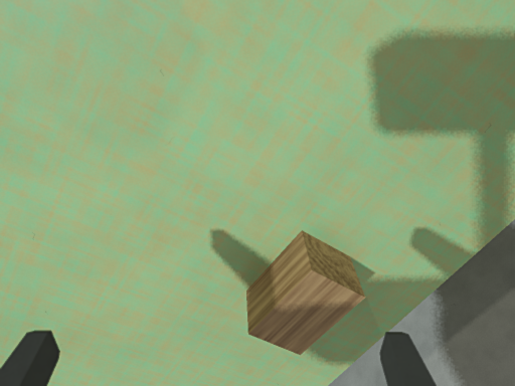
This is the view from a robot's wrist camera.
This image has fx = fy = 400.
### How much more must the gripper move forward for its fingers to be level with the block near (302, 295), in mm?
70 millimetres

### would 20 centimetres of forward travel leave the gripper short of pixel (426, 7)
No

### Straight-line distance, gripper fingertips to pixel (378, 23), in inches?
6 inches

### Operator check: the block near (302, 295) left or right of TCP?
Right

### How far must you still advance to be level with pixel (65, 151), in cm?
10 centimetres

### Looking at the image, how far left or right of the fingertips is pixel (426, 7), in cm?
Right 8 centimetres

